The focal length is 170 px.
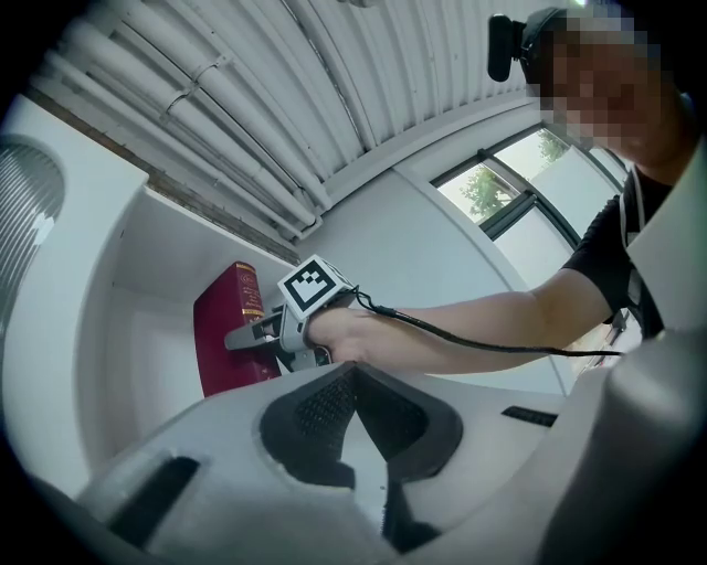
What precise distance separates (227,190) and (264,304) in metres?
0.85

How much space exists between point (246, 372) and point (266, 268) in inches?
9.91

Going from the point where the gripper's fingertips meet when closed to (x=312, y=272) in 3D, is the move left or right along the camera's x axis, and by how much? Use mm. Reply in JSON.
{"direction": "left", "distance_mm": 59}

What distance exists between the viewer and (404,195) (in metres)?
1.13

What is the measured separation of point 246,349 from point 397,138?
1688 millimetres

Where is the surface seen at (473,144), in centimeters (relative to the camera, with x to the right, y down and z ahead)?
(119.2, -135.8, 116.6)

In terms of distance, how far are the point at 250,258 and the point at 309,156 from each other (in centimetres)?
114.4

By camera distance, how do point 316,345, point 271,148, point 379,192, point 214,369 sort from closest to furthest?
point 316,345 < point 214,369 < point 271,148 < point 379,192

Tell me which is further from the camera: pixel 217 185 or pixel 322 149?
pixel 322 149

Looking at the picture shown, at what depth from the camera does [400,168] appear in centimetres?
119.7

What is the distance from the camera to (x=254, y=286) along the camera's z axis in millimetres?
284

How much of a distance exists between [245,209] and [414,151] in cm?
139.1

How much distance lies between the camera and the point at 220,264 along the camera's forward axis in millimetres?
294

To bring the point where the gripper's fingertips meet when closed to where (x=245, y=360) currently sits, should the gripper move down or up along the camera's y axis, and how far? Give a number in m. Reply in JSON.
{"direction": "down", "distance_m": 0.061}

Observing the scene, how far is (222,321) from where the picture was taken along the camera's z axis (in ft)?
0.78

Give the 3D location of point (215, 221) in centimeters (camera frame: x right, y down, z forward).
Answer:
(-67.1, -28.9, 65.7)

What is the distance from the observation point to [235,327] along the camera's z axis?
0.738 ft

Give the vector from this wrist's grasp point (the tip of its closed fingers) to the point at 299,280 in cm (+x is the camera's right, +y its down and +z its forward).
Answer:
(-7.3, -5.3, 8.9)

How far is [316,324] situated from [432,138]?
5.588ft

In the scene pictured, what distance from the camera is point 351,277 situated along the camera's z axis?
1117 mm

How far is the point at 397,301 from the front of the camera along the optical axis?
96.6cm

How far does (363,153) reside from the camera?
49.02 inches

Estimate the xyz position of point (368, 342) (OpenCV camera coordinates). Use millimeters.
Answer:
(16, 67, 173)

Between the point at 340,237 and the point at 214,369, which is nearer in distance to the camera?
the point at 214,369

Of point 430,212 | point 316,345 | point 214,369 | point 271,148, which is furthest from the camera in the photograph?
point 430,212

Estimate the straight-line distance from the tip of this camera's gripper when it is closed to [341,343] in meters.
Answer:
0.07
